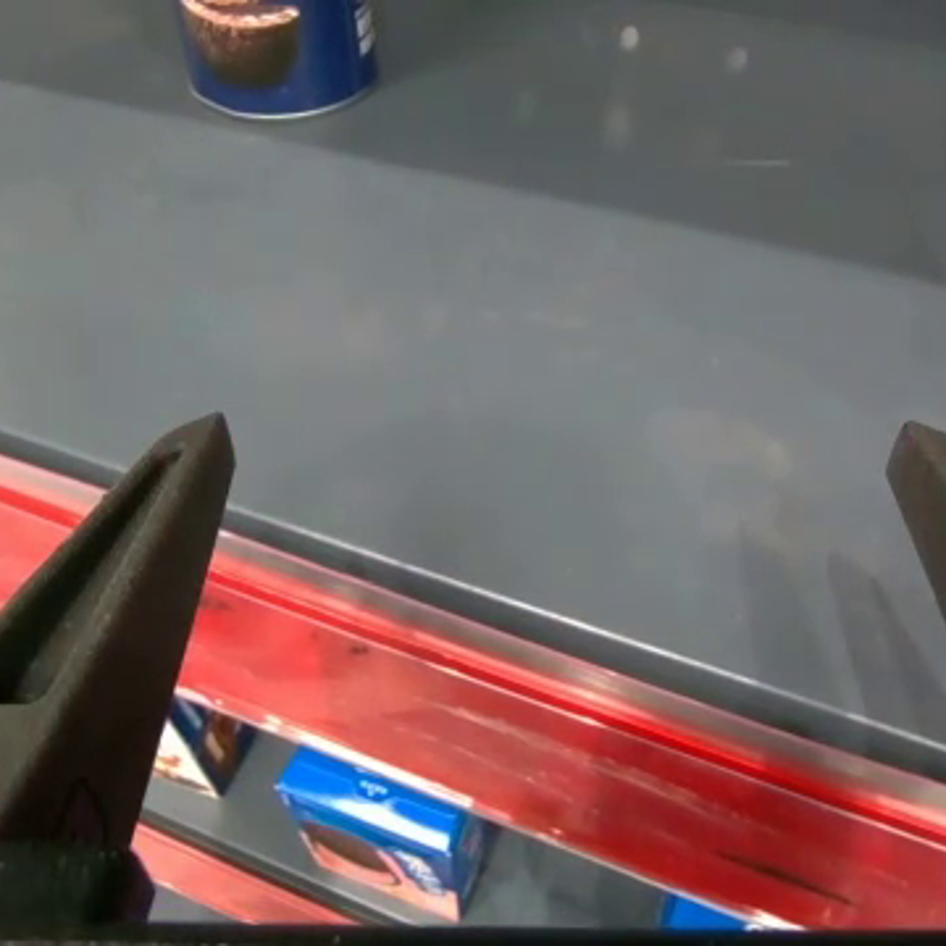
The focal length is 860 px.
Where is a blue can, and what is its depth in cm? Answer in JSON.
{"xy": [279, 53], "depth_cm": 25.5}
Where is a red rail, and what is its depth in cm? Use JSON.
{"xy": [810, 839], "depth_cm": 15.2}
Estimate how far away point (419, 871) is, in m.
0.450
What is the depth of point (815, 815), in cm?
14.9
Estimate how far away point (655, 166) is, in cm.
25.1
